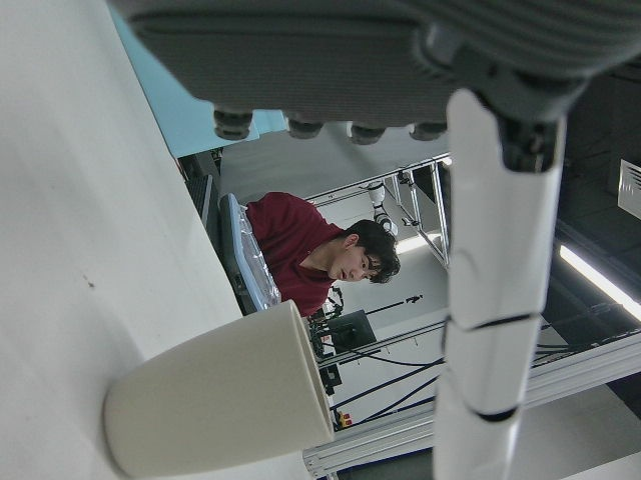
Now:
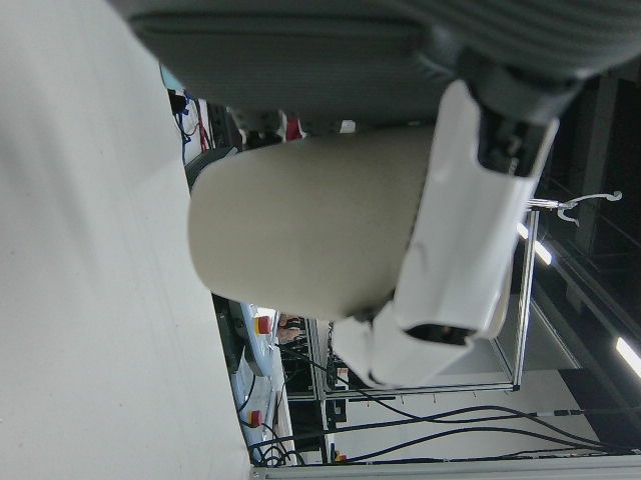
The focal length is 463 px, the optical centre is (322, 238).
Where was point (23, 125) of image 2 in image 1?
[135, 239]
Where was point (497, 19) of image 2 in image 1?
on the gripper
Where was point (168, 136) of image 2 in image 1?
[189, 196]
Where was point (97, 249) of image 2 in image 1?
[186, 309]
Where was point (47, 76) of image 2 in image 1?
[132, 194]
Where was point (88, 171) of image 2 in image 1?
[166, 253]
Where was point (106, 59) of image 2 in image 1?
[148, 158]
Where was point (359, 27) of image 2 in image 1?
on the gripper
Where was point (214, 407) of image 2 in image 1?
hidden
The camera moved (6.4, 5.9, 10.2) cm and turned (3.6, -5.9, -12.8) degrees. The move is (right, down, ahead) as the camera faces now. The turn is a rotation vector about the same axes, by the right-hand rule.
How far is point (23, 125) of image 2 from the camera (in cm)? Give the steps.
In image 1: (135, 239)
Lens distortion: small
Corrected for the turn = (135, 239) rotated by (-3.6, 5.9, 12.8) degrees = (189, 233)
Parallax in x = 189 - 23 = 166 px
Pixels from centre = 189 - 322 = -133 px
Depth = (focal length * move right - pixels from centre * move ahead) / parallax = (463 * 6.4 - (-133) * 10.2) / 166 = (2963.2 - (-1356.6)) / 166 = 4319.8 / 166 = 26.0 cm
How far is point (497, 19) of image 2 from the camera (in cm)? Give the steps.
In image 1: it moves with the camera, so can't triangulate
Depth ~ 5.7 cm
